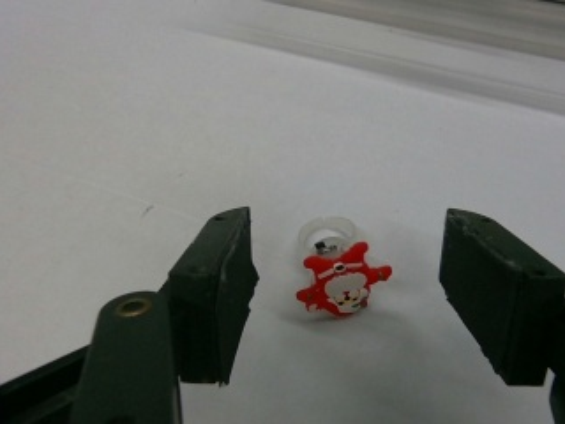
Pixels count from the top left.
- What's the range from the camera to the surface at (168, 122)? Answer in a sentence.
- In this image, the depth of the surface at (168, 122) is roughly 172 millimeters.
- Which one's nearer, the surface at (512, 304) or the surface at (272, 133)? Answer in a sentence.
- Of the surface at (512, 304) and the surface at (272, 133), nearest the camera position is the surface at (512, 304).
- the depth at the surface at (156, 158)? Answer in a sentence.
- Relative to the camera, the surface at (156, 158) sits at a depth of 161 millimeters.
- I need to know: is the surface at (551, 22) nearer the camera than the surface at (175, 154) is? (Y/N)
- N
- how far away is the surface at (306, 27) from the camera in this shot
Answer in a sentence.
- The camera is separated from the surface at (306, 27) by 205 millimeters.
